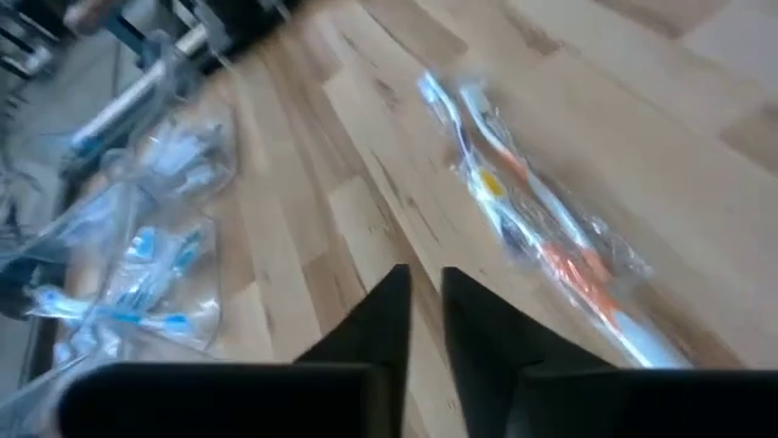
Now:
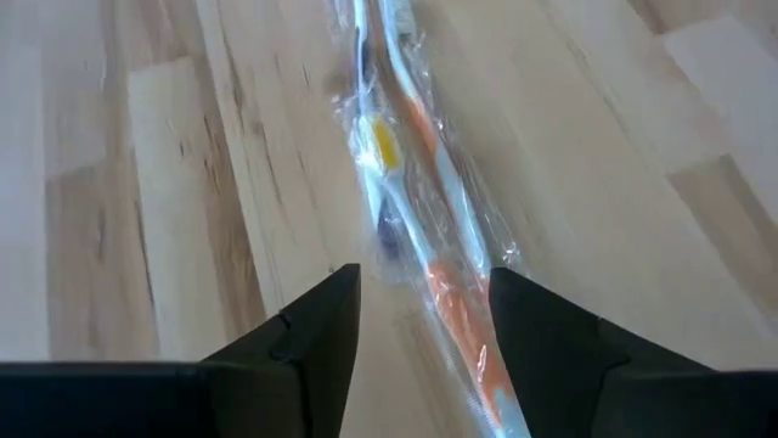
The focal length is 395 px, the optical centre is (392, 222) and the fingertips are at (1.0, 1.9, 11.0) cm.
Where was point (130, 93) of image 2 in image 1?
[331, 206]
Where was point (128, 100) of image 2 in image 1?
[331, 210]
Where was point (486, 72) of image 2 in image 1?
[548, 117]
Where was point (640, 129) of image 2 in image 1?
[681, 111]
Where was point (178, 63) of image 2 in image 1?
[353, 180]
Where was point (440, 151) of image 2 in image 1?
[530, 176]
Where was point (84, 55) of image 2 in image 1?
[300, 190]
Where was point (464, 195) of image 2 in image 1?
[554, 198]
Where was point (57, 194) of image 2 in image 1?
[309, 272]
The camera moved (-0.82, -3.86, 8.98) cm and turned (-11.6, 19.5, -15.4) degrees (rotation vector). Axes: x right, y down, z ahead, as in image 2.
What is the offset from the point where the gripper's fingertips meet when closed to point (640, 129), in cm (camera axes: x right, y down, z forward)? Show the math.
In image 1: (681, 111)
Lens distortion: small
Without the rotation = (681, 111) rotated by (11.6, -19.5, 15.4) degrees = (546, 104)
Shift in x = 546 − 640 = -94 px
Pixels from centre = 546 − 392 = 154 px
Depth = (focal length × move right − pixels from centre × move ahead) ÷ shift = (395 × (-0.82) − 154 × 8.98) ÷ (-94) = (-323.9 − 1382.92) ÷ (-94) = -1706.82 ÷ (-94) = 18.2 cm
Right of the camera = (x − centre x) × depth ÷ focal length = (640 − 392) × 18.2 ÷ 395 = 11.4 cm
Down from the camera = (y − centre y) × depth ÷ focal length = (129 − 222) × 18.2 ÷ 395 = -4.3 cm
Offset = (right, down, depth) − fingertips = (11.4, -4.3, 18.2) − (1.0, 1.9, 11.0) = (10.4, -6.2, 7.2) cm
Would closing now pinch that exact spot? no
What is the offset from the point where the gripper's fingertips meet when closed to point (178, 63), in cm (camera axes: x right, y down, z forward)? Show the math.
In image 1: (353, 180)
Lens distortion: too large to triangulate
Estimated depth ≈ 20.7 cm
Right of the camera ≈ -11.4 cm
Down from the camera ≈ -8.4 cm
Offset = (right, down, depth) − fingertips = (-11.4, -8.4, 20.7) − (1.0, 1.9, 11.0) = (-12.4, -10.3, 9.7) cm
Would closing now pinch that exact spot? no
